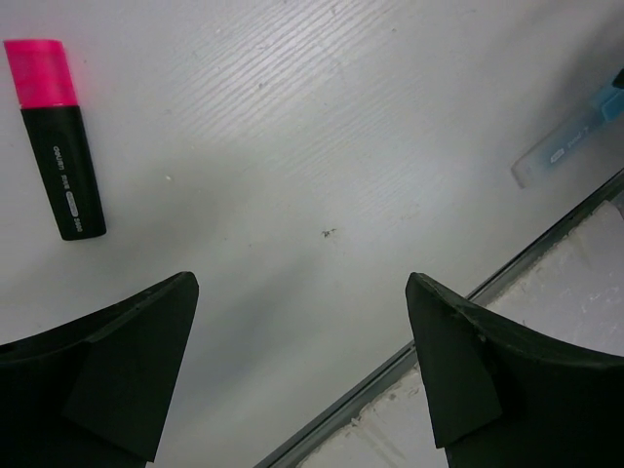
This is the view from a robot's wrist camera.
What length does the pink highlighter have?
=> Roughly 10.3 centimeters.
